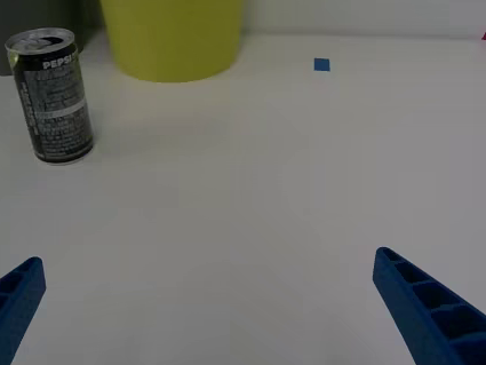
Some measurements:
The can: how wide? -> About 0.048 m.
Can u tell how long the can is -> Approximately 0.112 m.
Compute the depth of the can in camera coordinates. -> Looks like 0.337 m.
